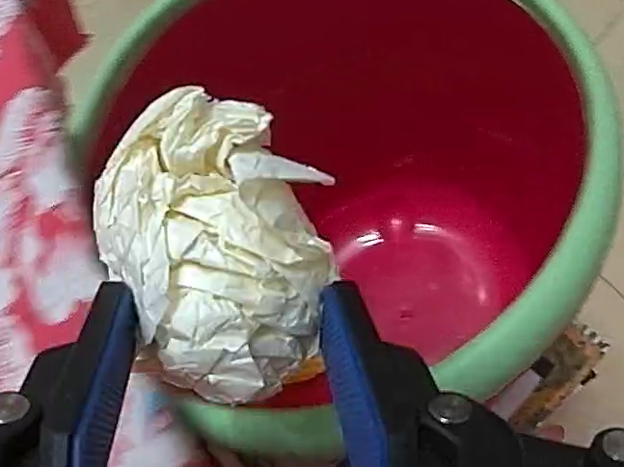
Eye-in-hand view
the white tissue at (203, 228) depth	11.0 centimetres
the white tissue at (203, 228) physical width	6.1 centimetres
